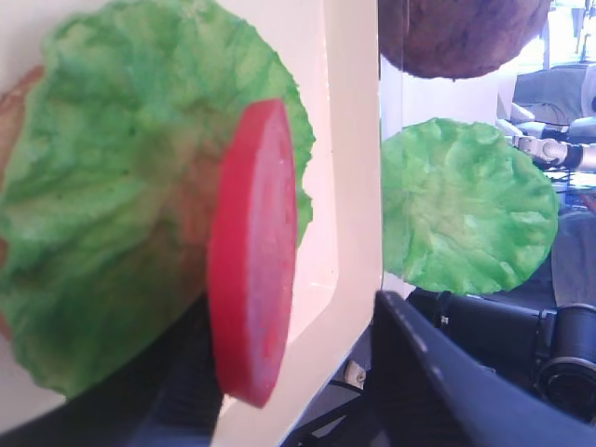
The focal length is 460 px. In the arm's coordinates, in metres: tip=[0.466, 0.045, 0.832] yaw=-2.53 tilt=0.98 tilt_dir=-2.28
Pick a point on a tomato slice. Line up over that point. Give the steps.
Tomato slice: at (251, 264)
Where the gripper would land: (205, 283)
Error right in the picture ≈ -0.029 m (measured parallel to the ground, though from here the point appears right of the landing spot)
Error up in the picture ≈ 0.021 m
Picture right, in the arm's axes = (cos(yaw), sin(yaw)) = (cos(-2.53), sin(-2.53)) = (-0.819, -0.574)
Picture up, in the arm's axes = (-sin(yaw), cos(yaw)) = (0.574, -0.819)
Move = error right × picture right + error up × picture up = -0.029 × (-0.819, -0.574) + 0.021 × (0.574, -0.819) = (0.036, -0.001) m
Target = tip + move = (0.466, 0.045) + (0.036, -0.001) = (0.502, 0.044) m
Distance to move = √(0.036² + (-0.001)²) = 0.036 m
Lined up to begin with (within 0.02 m)? 0.036 ≥ 0.02, so no
